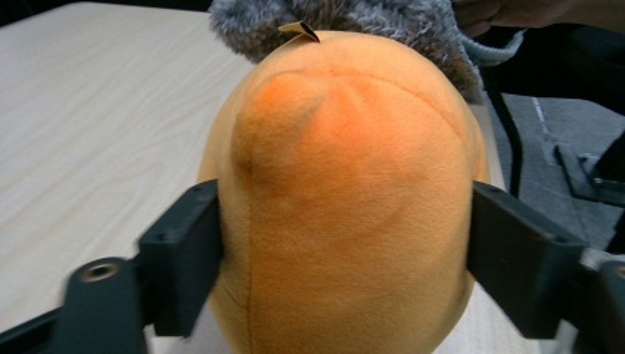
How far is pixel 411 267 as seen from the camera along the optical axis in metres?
0.07

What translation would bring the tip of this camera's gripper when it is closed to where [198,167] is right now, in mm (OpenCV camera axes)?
(-89, -14, 108)

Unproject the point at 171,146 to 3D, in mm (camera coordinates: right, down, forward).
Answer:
(-105, -23, 238)

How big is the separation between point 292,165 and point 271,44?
2.93 inches

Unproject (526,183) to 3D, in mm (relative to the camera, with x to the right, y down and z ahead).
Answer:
(762, 23, 1129)

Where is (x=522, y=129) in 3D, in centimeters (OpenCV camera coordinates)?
(89.7, -20.6, 135.7)

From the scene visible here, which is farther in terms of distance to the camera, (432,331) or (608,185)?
(608,185)

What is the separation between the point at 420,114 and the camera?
76 millimetres

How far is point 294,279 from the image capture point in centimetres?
7.3

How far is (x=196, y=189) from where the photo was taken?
8.6 cm

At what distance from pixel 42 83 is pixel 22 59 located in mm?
76

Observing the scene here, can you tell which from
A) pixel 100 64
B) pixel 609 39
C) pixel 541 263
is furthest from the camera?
pixel 100 64

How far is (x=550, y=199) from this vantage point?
1.07m

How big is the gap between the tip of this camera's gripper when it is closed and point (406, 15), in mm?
76

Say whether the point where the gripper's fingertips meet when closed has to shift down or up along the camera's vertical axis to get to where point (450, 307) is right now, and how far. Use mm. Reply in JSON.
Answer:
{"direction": "down", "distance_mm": 27}

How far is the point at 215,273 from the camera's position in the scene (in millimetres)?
81

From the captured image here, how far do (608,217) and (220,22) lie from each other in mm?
1335

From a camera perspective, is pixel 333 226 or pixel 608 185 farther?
pixel 608 185

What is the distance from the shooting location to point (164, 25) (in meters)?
0.42

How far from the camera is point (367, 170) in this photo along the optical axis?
7.0 centimetres

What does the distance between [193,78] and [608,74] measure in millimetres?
362

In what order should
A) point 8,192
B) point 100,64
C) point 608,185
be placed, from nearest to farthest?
point 8,192, point 100,64, point 608,185

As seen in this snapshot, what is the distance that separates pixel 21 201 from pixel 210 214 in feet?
0.66

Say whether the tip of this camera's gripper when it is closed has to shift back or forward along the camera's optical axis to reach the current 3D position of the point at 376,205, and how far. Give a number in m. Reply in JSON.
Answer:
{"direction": "back", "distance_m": 0.043}

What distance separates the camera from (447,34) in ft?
0.42

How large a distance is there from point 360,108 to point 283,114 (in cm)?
1.8

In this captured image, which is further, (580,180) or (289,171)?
(580,180)
